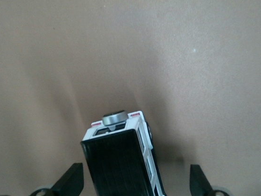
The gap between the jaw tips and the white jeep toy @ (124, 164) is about 41 mm.
